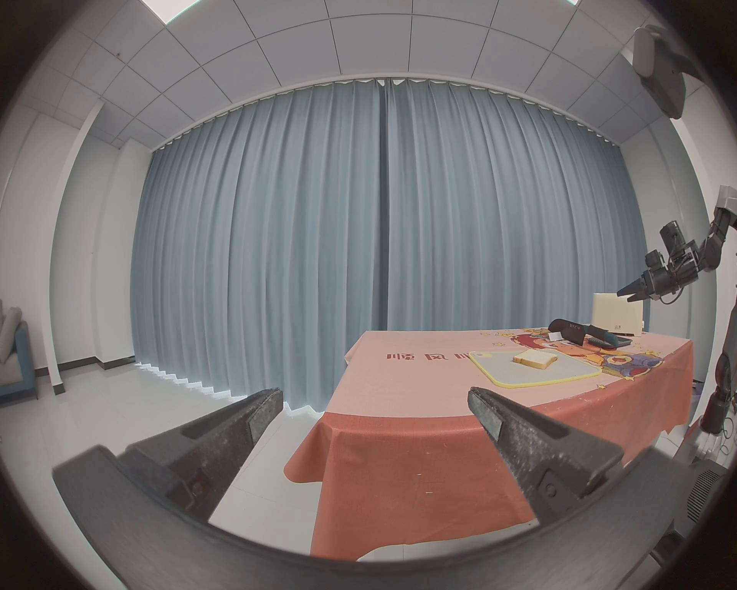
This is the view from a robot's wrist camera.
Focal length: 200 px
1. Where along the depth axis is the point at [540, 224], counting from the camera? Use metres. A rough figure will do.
1.2
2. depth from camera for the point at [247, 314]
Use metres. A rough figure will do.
1.4
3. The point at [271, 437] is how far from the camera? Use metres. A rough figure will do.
1.0
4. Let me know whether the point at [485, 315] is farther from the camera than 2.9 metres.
no
